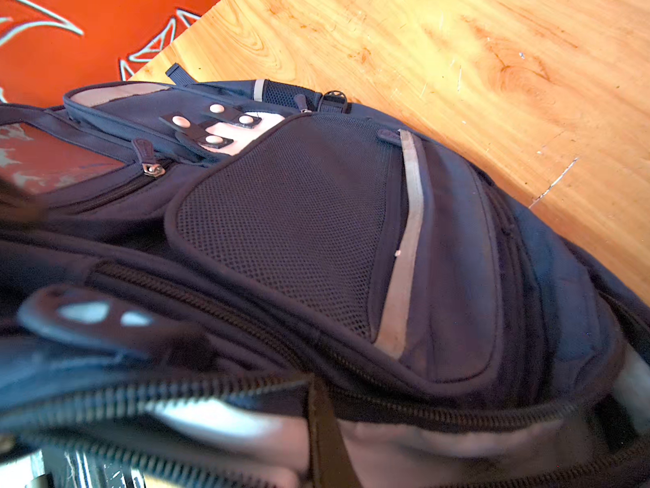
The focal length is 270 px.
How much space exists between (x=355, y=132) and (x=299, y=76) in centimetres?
18.6

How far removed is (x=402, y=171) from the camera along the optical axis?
218 millimetres

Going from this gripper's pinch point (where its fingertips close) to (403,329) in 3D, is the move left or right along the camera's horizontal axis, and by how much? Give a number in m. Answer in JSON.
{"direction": "right", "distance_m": 0.043}

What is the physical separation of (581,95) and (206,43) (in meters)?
0.50

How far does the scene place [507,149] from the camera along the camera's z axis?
0.960 ft

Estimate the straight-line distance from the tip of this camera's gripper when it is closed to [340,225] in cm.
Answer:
8.2

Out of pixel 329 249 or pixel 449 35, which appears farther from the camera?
pixel 449 35

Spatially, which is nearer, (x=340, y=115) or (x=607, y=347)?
(x=607, y=347)

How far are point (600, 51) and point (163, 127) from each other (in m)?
0.43

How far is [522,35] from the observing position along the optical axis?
12.73 inches

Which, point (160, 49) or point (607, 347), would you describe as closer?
point (607, 347)

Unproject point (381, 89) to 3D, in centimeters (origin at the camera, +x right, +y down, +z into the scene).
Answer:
(6.8, -18.0, 34.0)

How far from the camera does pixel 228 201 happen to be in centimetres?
12.6

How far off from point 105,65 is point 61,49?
0.06 m

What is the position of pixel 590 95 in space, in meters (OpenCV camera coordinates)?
(0.259, -0.137, 0.291)

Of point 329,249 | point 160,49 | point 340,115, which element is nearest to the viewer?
point 329,249

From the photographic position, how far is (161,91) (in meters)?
0.25

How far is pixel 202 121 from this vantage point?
235 millimetres

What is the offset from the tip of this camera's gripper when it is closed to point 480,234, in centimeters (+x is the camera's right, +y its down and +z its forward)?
(10.4, -5.3, 8.1)

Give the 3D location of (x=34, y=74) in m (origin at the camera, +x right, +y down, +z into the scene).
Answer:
(-0.486, -0.265, 0.402)

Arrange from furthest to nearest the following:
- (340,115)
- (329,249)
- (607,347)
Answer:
(340,115), (607,347), (329,249)

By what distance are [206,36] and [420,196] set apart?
469mm

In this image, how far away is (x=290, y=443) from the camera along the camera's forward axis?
0.197ft

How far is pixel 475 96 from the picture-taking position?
314 mm

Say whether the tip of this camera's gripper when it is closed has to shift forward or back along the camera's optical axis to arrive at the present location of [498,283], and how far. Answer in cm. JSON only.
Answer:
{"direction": "forward", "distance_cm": 6.1}

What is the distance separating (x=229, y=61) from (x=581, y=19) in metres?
0.44

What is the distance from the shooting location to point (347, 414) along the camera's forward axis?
0.10m
